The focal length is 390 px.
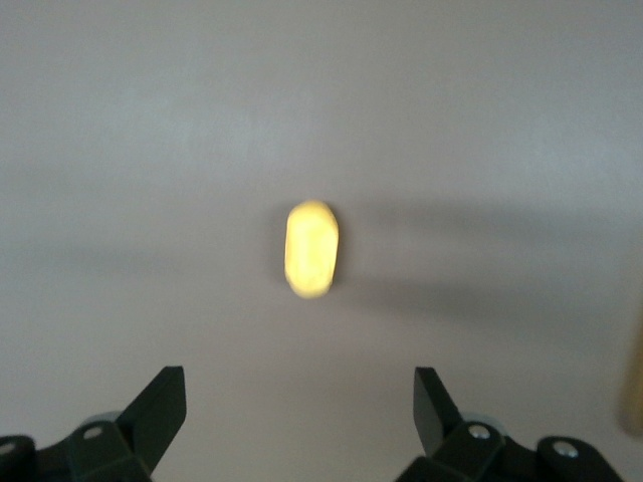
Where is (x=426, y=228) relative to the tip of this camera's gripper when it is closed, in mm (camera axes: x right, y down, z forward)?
(117, -80, 243)

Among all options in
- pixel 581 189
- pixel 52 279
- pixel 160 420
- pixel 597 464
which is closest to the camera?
pixel 597 464

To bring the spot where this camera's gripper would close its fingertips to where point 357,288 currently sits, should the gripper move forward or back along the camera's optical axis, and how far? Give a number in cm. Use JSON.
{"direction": "forward", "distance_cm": 25.9}

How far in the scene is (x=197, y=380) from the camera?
45.5 centimetres

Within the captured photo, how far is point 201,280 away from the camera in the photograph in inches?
17.07

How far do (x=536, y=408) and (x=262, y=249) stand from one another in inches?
13.86

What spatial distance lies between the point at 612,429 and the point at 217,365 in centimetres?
44.9

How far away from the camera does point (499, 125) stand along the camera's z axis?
1.264 feet

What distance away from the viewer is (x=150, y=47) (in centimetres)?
39.5

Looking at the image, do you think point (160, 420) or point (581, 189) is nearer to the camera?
point (160, 420)

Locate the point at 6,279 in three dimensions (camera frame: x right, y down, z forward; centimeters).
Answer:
(-37.1, 4.0, 45.1)

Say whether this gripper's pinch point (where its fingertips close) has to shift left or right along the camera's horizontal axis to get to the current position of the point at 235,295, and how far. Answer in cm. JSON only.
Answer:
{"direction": "left", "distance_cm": 8.9}

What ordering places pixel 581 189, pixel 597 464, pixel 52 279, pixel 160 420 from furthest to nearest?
1. pixel 52 279
2. pixel 581 189
3. pixel 160 420
4. pixel 597 464

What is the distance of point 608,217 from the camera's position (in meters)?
0.39

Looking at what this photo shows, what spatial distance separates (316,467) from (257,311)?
205 mm

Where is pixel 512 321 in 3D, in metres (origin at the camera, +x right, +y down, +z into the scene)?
(0.203, 0.083, 0.417)

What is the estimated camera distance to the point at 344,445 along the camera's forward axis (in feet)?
1.50

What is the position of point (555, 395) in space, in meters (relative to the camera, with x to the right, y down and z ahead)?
(0.256, 0.166, 0.428)

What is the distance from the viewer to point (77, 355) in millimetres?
461

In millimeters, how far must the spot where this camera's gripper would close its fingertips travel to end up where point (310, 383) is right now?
297

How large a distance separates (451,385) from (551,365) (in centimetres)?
10.9

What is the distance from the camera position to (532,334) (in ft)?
1.37

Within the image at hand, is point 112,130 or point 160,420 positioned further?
point 112,130

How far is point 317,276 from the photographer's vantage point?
14.52 inches

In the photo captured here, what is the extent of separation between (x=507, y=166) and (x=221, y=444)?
0.45 meters

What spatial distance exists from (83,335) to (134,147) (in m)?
0.23

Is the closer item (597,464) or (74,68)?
(597,464)
